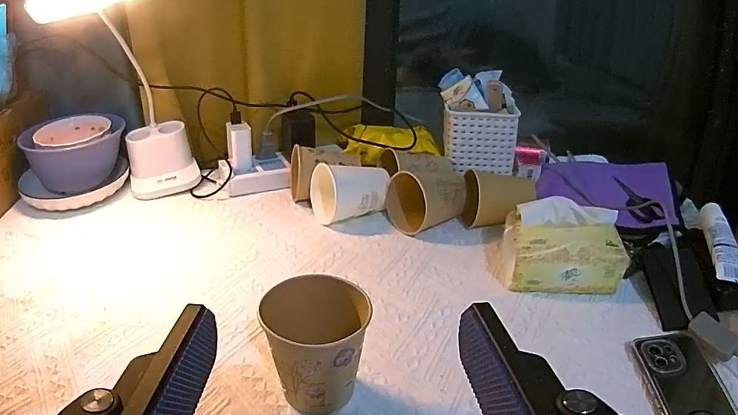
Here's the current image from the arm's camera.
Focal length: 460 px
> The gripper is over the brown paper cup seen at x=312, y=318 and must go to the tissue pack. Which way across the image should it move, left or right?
Right
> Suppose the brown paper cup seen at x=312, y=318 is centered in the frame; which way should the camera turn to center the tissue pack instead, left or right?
Right
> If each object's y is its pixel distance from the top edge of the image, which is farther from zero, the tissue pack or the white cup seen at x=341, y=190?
The tissue pack
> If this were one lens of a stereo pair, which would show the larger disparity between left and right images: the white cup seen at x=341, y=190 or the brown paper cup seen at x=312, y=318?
The brown paper cup
